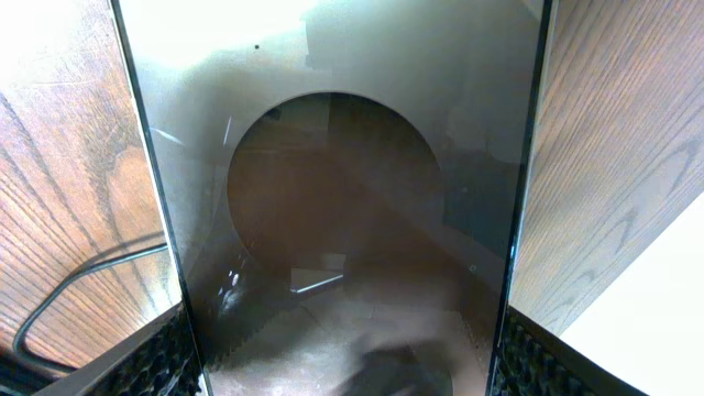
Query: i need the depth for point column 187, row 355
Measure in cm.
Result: 8.3 cm
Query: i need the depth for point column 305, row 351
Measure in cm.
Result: 9.1 cm
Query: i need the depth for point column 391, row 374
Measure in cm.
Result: 9.3 cm
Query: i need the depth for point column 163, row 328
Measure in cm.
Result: 7.7 cm
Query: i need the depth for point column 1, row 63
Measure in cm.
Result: 15.1 cm
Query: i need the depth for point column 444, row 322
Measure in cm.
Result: 8.7 cm
